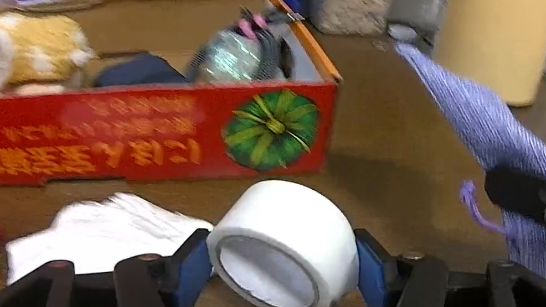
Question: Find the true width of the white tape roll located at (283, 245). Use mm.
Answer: 47

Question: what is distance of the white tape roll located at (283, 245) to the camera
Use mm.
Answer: 121

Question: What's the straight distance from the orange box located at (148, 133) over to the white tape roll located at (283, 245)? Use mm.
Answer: 141

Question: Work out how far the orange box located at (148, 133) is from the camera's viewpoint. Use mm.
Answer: 233

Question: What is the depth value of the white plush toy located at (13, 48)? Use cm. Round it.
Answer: 27

